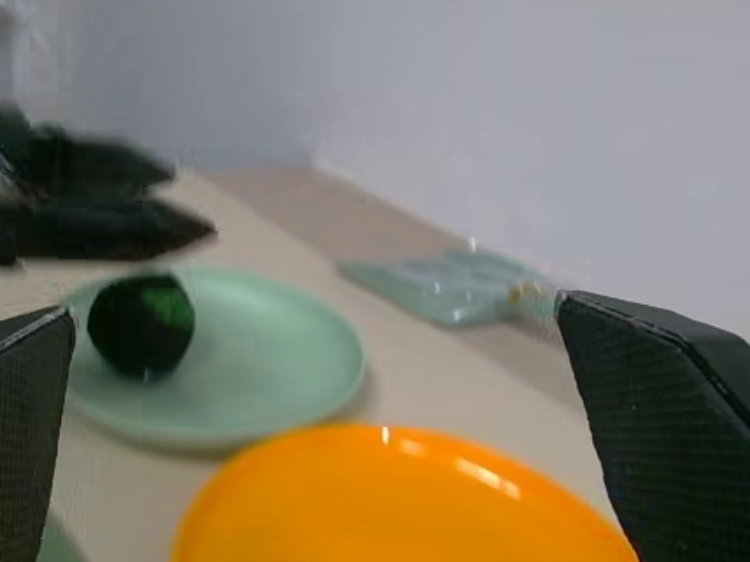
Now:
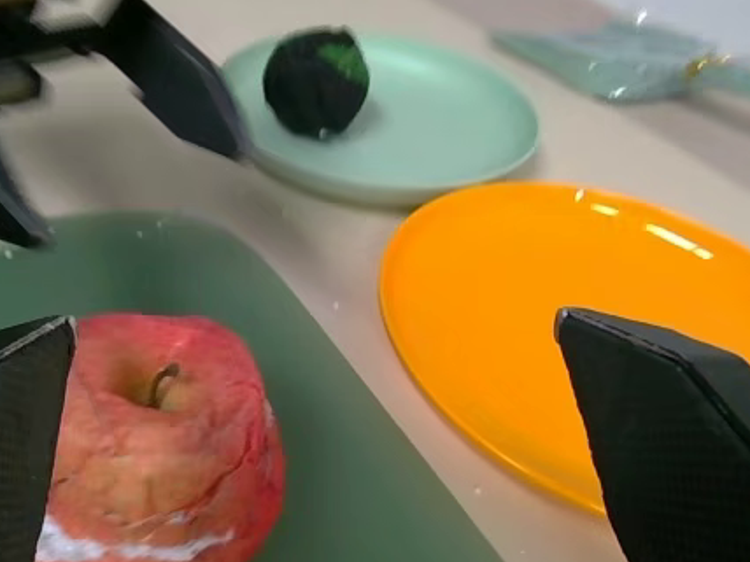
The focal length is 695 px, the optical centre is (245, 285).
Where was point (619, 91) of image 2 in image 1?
[456, 315]
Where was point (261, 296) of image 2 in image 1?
out of view
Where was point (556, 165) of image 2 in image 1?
[386, 394]
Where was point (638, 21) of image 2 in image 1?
[472, 249]
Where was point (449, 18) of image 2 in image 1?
[298, 248]
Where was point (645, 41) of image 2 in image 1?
[475, 269]
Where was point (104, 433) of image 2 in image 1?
out of view
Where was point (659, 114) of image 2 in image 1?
[487, 338]
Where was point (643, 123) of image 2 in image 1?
[472, 348]
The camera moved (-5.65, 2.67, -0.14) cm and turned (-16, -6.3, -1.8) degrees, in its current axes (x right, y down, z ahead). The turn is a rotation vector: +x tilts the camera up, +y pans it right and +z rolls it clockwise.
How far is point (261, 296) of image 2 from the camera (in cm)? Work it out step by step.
Match in image 1: out of view, so can't triangulate
Depth by eye ~ 30.0 cm
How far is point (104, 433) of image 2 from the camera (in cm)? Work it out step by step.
Match in image 1: out of view, so can't triangulate
Depth by eye ~ 15.9 cm
